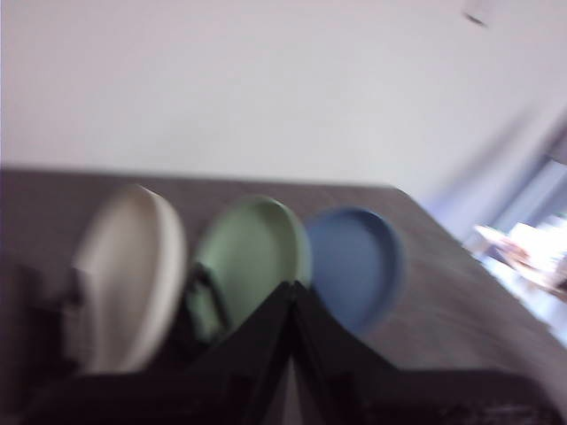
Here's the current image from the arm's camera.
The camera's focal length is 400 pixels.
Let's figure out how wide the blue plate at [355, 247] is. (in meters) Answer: Looks like 0.136 meters.
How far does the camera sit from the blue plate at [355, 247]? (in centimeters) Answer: Around 60.4 centimeters.
